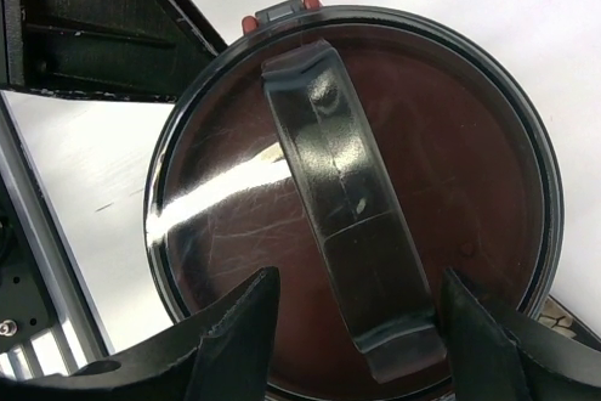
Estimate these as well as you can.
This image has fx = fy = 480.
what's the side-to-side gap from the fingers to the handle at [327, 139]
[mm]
From here, 7 millimeters to the left.
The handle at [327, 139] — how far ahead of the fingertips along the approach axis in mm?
13 millimeters.
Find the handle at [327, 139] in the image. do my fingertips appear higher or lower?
In the image, the fingertips appear lower than the handle at [327, 139].
